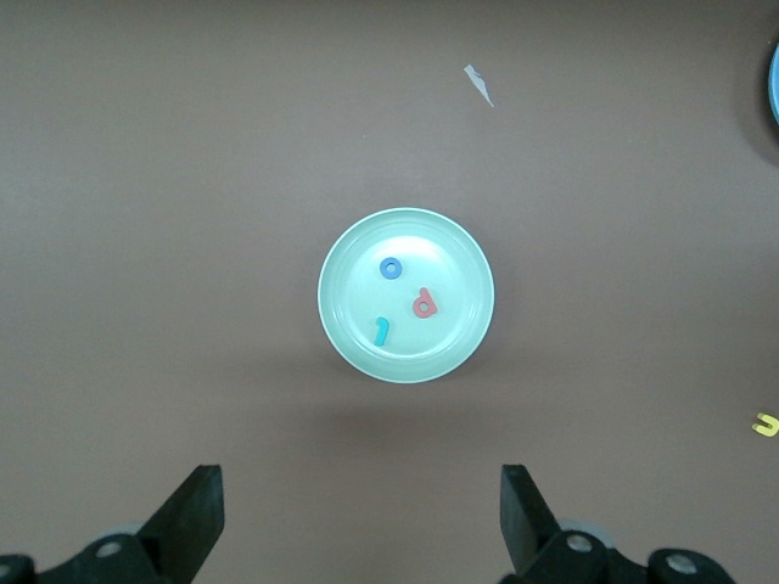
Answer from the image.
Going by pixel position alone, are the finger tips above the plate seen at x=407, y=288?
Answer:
no
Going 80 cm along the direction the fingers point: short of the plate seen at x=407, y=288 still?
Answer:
no
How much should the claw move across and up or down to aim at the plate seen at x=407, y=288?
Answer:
right 3 cm; up 4 cm
